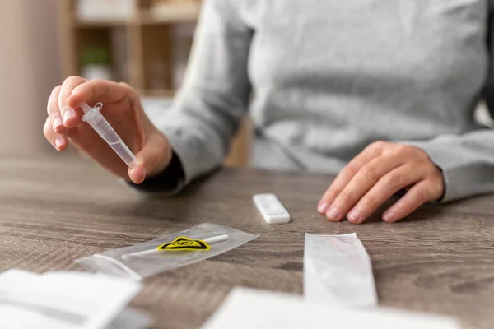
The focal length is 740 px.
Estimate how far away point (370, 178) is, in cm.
63.1
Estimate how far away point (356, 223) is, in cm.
60.3
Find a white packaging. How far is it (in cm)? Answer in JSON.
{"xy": [337, 271], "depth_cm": 48.6}
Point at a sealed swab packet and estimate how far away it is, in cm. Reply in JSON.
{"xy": [168, 251], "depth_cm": 52.9}
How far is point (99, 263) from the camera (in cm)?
50.8
